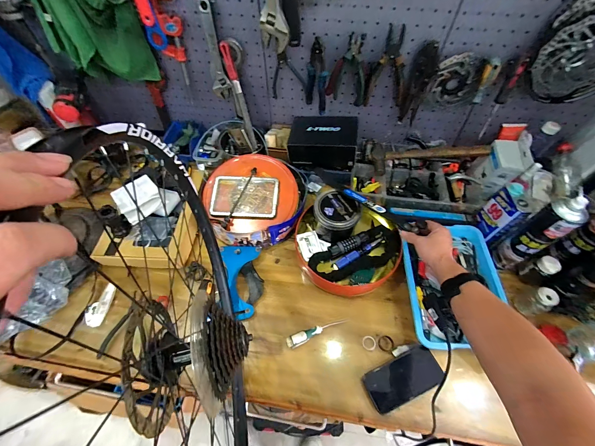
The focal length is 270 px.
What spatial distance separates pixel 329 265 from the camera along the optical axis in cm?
71.6

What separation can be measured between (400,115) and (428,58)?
16.4cm

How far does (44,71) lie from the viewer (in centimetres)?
81.3

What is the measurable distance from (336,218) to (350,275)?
0.501 ft

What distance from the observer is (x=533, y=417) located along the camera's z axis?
0.263m

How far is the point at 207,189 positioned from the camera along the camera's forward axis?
0.782 meters

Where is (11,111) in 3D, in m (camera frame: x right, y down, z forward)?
(-1.078, -0.420, 1.002)

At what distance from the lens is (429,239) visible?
53.0 cm

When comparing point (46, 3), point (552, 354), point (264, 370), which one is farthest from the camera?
point (46, 3)

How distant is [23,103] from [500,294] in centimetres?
173.0

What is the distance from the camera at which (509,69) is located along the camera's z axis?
64.4 cm

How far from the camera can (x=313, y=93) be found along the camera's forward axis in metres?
0.782

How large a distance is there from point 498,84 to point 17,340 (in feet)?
4.381

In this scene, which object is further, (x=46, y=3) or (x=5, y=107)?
(x=5, y=107)

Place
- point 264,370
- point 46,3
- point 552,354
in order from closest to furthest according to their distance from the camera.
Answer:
point 552,354 → point 264,370 → point 46,3

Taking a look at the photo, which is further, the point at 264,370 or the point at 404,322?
the point at 404,322

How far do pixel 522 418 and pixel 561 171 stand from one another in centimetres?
79.7

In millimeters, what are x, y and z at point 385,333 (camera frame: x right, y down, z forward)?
(211, 264, 636)

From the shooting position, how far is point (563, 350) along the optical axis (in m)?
0.614

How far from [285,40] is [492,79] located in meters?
0.504

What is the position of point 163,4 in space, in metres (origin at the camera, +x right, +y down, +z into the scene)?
(-0.333, -0.544, 0.663)

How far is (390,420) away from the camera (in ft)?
1.788
